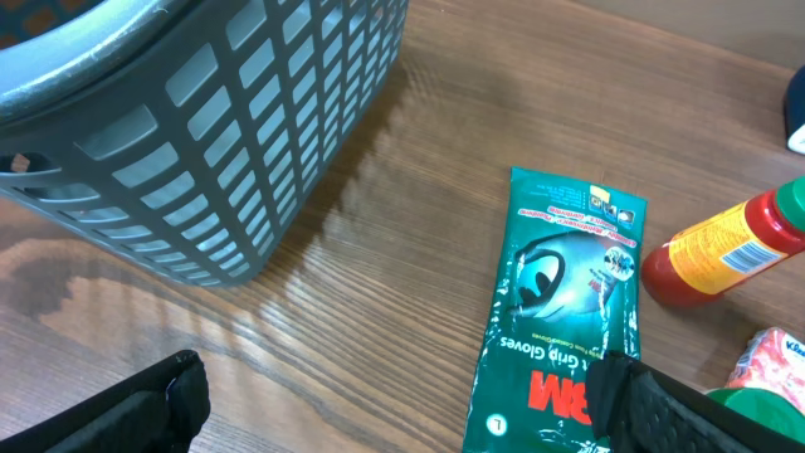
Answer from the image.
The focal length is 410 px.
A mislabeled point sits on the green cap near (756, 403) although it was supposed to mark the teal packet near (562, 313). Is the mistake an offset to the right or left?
right
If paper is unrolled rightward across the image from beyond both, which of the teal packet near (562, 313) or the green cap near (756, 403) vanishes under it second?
the green cap
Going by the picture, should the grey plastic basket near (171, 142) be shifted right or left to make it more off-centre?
left
